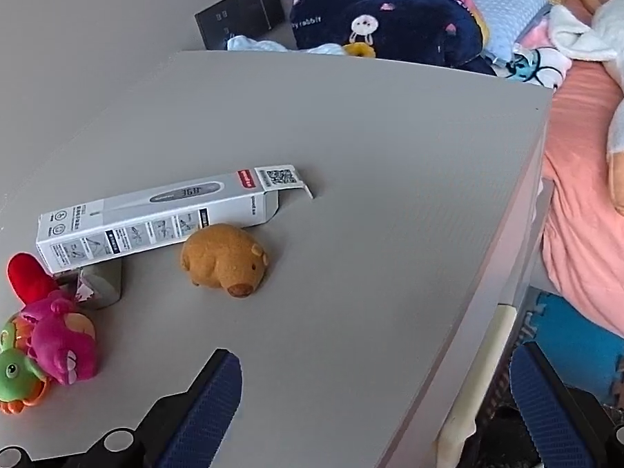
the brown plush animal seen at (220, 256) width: 3 cm
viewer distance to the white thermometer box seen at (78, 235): 19 cm
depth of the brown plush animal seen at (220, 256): 21 cm
